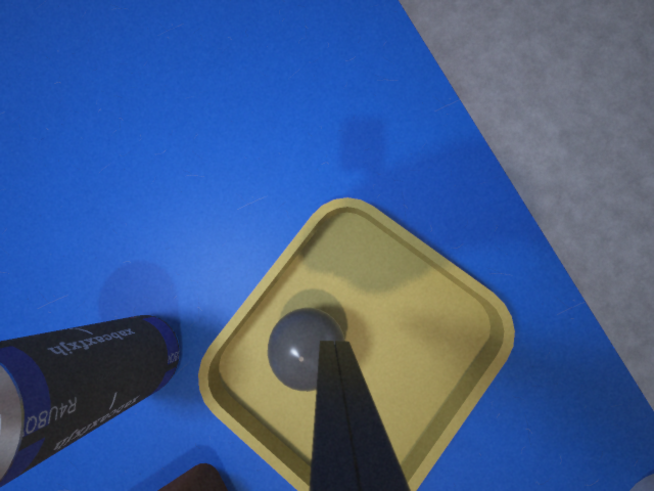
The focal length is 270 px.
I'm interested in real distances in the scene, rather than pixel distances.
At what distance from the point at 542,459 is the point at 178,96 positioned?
44.3 cm

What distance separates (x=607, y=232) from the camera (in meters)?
0.887

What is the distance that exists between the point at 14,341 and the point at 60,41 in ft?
1.036

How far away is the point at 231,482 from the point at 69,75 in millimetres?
410

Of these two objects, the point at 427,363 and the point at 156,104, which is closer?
the point at 427,363

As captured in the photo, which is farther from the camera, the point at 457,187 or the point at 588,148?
the point at 588,148

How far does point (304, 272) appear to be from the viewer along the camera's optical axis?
0.760ft

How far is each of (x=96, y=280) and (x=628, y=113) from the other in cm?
151.3

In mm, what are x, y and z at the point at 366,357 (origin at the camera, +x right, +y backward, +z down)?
(32, -220, 92)

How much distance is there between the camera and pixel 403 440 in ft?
0.694

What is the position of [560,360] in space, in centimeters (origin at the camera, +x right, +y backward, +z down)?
(18.7, -21.5, 9.2)

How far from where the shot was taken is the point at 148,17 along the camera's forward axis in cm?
27.4

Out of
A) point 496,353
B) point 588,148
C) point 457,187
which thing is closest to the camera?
point 496,353

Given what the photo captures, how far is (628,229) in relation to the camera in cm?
88.4

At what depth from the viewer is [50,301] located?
0.800 ft

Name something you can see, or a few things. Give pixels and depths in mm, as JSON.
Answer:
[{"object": "ball", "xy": [300, 346], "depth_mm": 170}, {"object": "tray", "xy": [390, 326], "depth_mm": 222}, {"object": "can", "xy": [77, 384], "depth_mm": 141}]

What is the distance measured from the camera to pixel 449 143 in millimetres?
241

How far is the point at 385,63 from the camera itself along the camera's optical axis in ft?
0.833
